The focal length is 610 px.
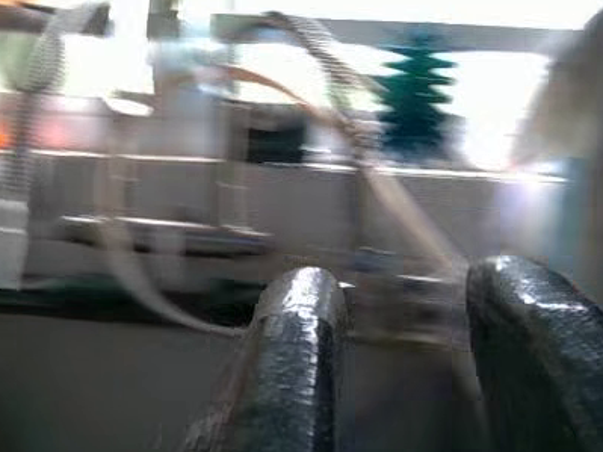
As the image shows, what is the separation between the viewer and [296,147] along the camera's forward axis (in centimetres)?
54.9

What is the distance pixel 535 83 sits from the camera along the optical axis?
455mm

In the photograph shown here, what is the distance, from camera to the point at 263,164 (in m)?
0.546

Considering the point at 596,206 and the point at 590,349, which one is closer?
the point at 590,349

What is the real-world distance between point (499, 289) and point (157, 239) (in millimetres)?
454

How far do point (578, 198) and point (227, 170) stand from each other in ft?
0.901

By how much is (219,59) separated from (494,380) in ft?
1.489

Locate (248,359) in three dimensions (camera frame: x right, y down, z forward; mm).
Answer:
(-6, 15, 67)

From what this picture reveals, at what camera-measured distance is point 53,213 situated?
574 millimetres

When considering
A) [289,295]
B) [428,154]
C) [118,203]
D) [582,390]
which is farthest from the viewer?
[118,203]

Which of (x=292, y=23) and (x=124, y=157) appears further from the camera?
(x=124, y=157)

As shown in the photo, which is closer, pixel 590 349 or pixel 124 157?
pixel 590 349

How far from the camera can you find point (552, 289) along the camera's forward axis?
0.259ft

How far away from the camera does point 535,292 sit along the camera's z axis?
0.079 meters

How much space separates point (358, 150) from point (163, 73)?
21.5cm

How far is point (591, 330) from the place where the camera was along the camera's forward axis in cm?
6.9

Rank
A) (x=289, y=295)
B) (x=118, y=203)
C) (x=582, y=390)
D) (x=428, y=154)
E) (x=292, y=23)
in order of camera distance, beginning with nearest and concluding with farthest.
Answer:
(x=582, y=390)
(x=289, y=295)
(x=428, y=154)
(x=292, y=23)
(x=118, y=203)

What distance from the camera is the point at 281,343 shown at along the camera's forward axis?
0.068 meters

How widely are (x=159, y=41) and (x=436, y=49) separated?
0.765ft

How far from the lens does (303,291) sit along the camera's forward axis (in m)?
0.083

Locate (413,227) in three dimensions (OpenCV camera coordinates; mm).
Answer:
(88, 1, 477)

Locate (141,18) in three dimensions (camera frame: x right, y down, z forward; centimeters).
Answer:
(-12.9, -16.7, 49.8)

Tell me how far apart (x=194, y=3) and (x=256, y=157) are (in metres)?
0.136
